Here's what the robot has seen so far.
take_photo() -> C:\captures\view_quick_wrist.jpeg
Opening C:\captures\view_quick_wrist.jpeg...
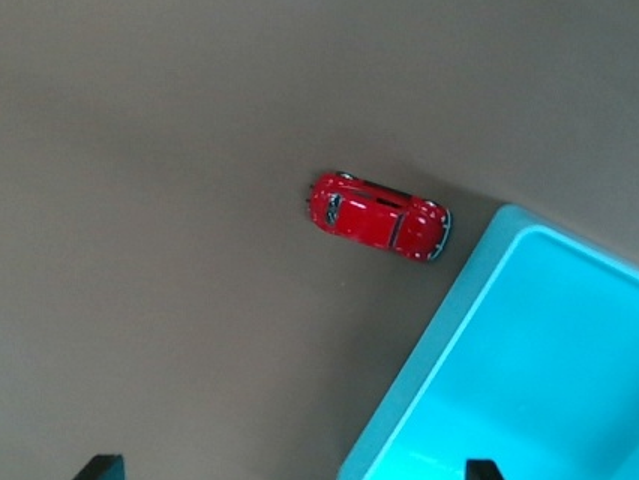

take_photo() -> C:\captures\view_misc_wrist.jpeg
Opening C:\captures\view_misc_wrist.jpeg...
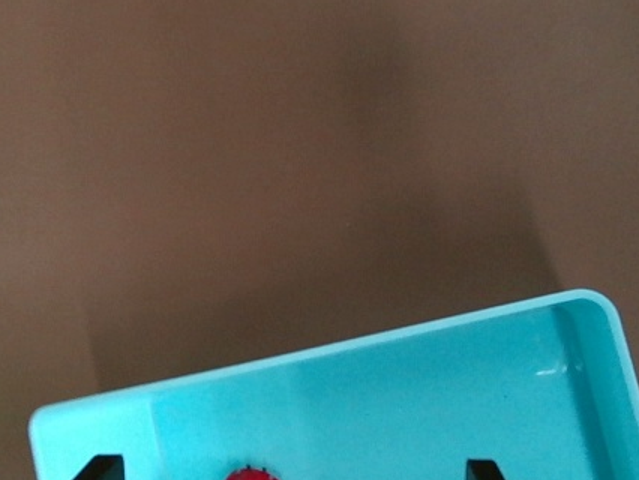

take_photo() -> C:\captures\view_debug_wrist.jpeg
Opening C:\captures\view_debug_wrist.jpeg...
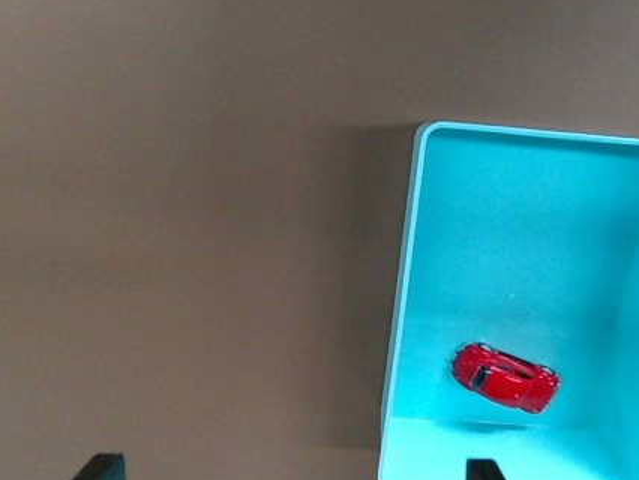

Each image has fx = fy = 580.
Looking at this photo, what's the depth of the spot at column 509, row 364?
about 52.5 centimetres
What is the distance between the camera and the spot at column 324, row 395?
about 57.1 centimetres
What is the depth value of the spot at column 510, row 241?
about 52.5 centimetres
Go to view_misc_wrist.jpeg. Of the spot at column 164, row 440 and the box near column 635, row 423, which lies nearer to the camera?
the box near column 635, row 423
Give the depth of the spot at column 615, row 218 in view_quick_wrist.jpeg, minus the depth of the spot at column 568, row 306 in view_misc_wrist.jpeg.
9.1 centimetres
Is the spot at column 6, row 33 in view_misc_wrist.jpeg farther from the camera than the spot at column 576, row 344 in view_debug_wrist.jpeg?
no
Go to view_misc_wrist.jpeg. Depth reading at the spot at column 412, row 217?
about 36.6 centimetres
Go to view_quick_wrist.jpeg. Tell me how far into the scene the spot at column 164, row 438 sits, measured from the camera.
about 49.6 centimetres
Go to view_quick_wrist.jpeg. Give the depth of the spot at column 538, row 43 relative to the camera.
about 37.3 centimetres
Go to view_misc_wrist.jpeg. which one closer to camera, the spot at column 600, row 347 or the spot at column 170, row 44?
the spot at column 600, row 347
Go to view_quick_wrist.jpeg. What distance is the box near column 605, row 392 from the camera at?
about 44.1 centimetres
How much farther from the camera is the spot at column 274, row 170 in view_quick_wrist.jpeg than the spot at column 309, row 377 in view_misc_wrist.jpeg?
5.7 centimetres
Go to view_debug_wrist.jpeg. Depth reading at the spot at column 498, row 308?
about 54.2 centimetres
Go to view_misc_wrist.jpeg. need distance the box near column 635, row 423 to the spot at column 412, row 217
about 17.2 centimetres
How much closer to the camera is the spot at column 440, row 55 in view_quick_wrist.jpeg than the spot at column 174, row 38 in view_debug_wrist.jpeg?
9.8 centimetres
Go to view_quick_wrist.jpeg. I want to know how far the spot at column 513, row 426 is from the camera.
about 46.0 centimetres
